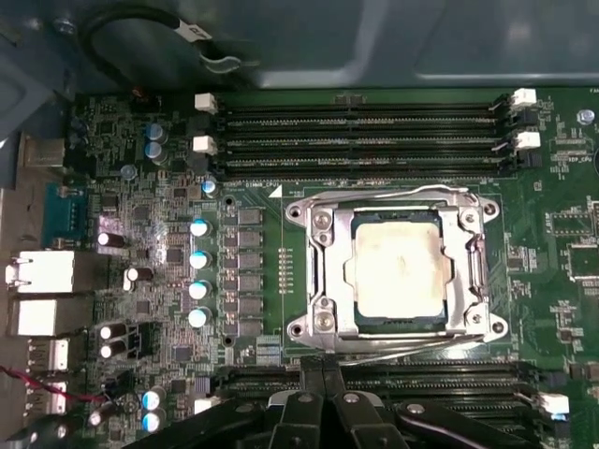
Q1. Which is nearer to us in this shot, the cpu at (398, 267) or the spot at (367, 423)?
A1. The spot at (367, 423).

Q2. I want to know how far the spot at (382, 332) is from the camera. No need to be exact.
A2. About 170 mm.

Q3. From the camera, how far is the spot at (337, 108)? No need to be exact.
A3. About 183 mm.

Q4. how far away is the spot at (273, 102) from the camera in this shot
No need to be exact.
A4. About 186 mm.

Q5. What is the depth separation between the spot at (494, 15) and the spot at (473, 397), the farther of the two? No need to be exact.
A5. About 29 mm.

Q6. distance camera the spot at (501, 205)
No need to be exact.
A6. About 180 mm.

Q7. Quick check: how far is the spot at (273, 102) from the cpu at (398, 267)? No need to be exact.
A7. About 101 mm.

